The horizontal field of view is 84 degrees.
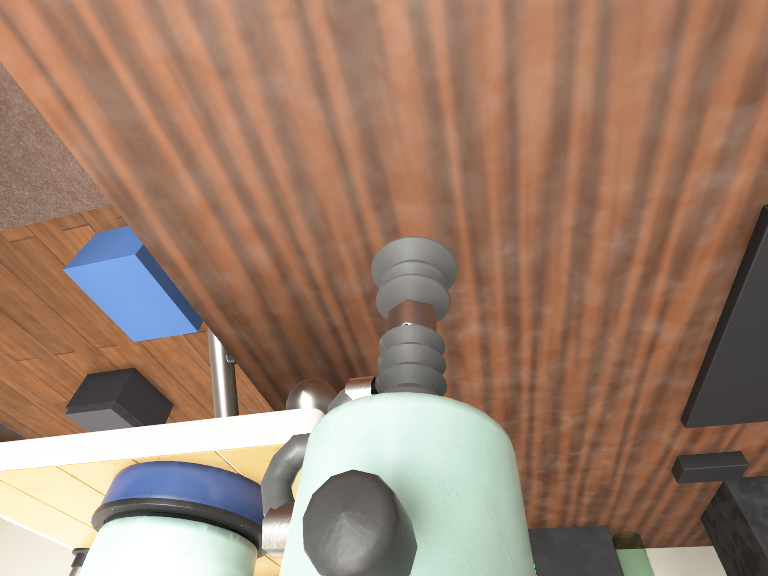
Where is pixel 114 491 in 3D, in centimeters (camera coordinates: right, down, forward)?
(-25.1, 18.9, 39.6)

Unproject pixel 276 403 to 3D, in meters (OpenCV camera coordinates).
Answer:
(-0.190, 0.204, 0.752)

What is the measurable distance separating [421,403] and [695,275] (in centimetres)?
58.9

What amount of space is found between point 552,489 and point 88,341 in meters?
1.890

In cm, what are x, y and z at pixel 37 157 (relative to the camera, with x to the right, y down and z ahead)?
(-102.0, -38.4, 125.2)

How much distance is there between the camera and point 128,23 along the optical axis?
0.361 m

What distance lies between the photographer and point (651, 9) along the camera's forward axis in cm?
34.0

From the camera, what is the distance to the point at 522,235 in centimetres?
49.1

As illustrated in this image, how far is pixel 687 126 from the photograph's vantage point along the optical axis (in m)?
0.401

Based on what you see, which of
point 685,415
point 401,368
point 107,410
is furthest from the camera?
point 107,410

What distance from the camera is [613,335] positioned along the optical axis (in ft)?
1.968

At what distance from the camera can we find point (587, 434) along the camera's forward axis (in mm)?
783

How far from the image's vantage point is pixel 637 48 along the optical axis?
0.359m

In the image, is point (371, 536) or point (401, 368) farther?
point (401, 368)

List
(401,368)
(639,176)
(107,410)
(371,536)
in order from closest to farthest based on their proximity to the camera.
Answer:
(371,536), (401,368), (639,176), (107,410)

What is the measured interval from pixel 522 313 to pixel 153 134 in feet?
1.585

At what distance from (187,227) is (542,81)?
40.8cm

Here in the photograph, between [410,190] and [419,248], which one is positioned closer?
[419,248]

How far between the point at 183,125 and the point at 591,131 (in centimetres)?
39.6

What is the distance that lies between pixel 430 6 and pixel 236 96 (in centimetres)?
19.0

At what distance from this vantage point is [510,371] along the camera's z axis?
0.665 m

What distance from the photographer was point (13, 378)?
205.4cm

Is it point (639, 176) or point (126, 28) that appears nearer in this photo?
point (126, 28)
